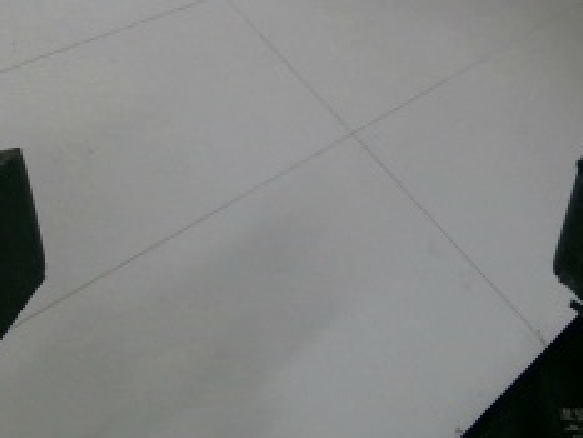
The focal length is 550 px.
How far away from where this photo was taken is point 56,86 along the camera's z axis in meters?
0.203

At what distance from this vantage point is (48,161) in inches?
7.36

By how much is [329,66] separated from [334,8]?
0.127 feet

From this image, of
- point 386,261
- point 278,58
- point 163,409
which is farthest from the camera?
point 278,58

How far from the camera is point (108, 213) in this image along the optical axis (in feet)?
0.600

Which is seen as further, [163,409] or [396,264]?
[396,264]

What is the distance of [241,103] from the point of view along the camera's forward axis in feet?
0.725

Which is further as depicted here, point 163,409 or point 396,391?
point 396,391

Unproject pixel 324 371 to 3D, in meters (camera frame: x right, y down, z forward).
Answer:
(0.010, 0.049, 0.175)

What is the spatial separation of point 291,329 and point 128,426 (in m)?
0.058

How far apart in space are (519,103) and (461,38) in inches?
1.73

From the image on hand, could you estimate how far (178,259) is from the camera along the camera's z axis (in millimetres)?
181

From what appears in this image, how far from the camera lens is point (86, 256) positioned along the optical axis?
0.174 meters

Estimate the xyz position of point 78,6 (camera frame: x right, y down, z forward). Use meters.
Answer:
(-0.091, -0.091, 0.226)

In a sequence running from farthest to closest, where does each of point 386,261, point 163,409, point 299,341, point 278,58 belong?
1. point 278,58
2. point 386,261
3. point 299,341
4. point 163,409

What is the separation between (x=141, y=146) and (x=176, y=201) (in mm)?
27

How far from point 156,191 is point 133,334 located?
0.052 m

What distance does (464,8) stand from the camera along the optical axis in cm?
28.6

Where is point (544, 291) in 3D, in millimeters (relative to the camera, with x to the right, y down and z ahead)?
(96, 28, 212)

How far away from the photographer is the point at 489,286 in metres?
0.207

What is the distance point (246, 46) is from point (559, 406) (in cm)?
18.5

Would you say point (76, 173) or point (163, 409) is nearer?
point (163, 409)

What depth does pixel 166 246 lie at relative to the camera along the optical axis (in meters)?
0.182
